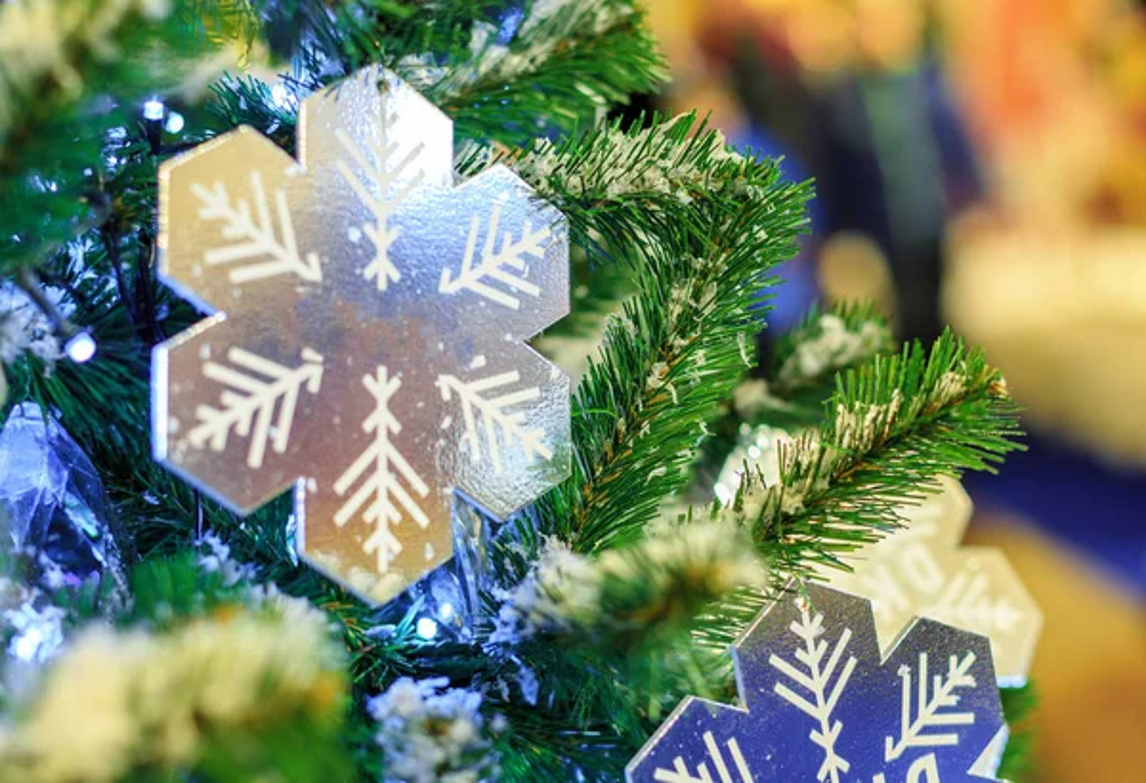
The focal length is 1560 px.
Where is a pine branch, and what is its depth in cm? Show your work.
Location: (879, 451)
Opposite edges: (757, 543), (994, 371)
Size in pixels = √((994 - 757)² + (543 - 371)²) = 293 px
Actual size ≈ 7.1 cm
Distance from the camera = focal length × actual size / size in pixels = 1560 × 7.1 / 293 = 37.8 cm
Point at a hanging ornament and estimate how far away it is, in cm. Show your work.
Location: (360, 333)
Opposite edges: (306, 100), (417, 577)
Size in pixels = √((417 - 306)² + (577 - 100)²) = 490 px
Actual size ≈ 10.8 cm
Distance from the camera = focal length × actual size / size in pixels = 1560 × 10.8 / 490 = 34.4 cm
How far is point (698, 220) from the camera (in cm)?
38.7
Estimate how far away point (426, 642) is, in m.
0.384
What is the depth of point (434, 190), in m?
0.355
